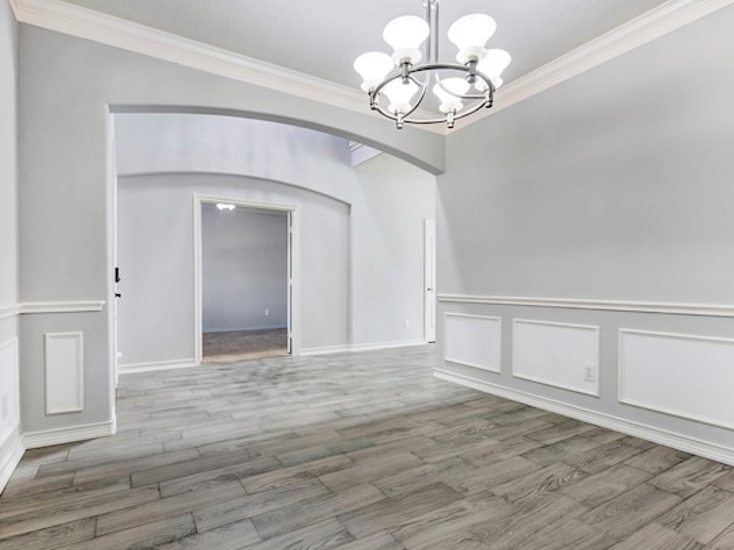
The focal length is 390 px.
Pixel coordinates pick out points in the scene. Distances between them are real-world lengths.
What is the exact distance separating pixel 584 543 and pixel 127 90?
11.4 feet

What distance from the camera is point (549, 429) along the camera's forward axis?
2.75m

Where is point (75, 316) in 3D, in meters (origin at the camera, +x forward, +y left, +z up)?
(2.43, 1.86, -0.27)

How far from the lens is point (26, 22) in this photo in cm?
229

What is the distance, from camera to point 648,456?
2333mm

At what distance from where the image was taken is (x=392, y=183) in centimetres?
631

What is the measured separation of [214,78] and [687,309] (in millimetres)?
3482

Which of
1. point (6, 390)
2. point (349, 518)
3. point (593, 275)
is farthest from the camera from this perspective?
point (593, 275)

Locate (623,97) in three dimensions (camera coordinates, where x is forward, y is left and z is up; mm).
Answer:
(2730, -1725, 1200)

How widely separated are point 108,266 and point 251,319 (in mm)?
6140

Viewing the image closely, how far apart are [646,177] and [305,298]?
4139 mm

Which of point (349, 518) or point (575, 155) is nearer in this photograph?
point (349, 518)

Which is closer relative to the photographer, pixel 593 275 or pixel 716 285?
pixel 716 285

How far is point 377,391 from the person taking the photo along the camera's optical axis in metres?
3.67

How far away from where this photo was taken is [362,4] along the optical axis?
234 cm

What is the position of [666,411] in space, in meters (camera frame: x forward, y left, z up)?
(2.51, -1.87, -0.86)

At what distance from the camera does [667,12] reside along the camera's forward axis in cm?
246

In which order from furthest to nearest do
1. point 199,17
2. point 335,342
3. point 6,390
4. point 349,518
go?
point 335,342 > point 199,17 > point 6,390 > point 349,518

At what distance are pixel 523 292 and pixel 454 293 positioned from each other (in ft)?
2.57

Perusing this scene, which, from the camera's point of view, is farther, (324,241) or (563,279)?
(324,241)

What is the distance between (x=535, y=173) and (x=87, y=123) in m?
3.25

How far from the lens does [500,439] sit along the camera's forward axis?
256cm

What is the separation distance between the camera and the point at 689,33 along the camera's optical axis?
243 cm
